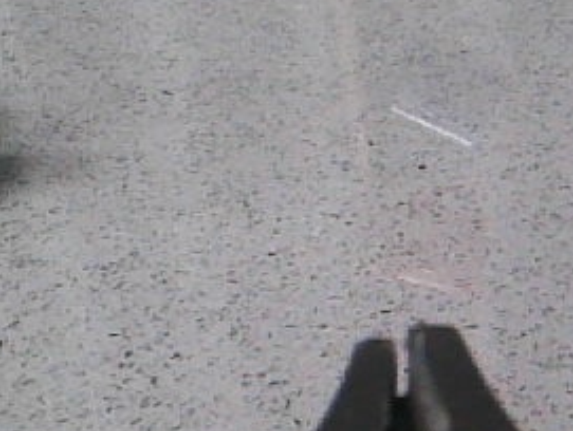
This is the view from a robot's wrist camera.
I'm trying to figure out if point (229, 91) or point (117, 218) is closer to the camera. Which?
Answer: It looks like point (117, 218) is nearer.
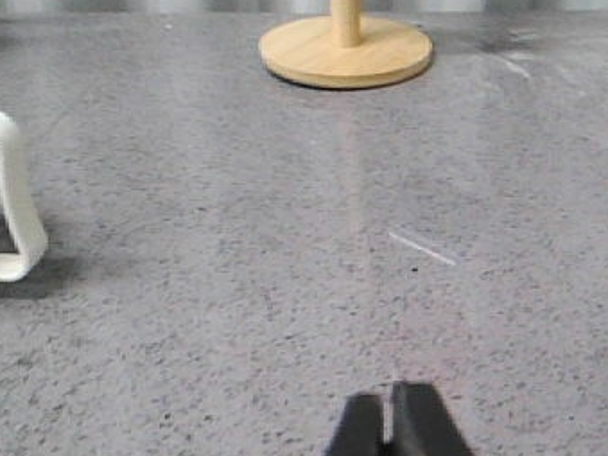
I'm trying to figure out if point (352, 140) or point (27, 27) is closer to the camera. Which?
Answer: It looks like point (352, 140) is nearer.
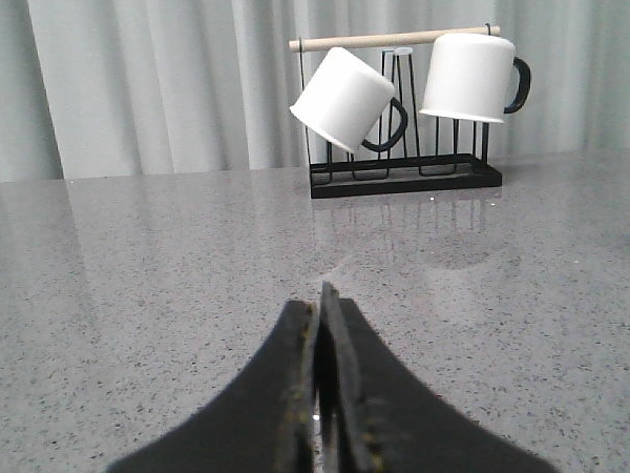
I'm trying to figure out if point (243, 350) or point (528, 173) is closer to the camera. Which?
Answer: It looks like point (243, 350) is nearer.
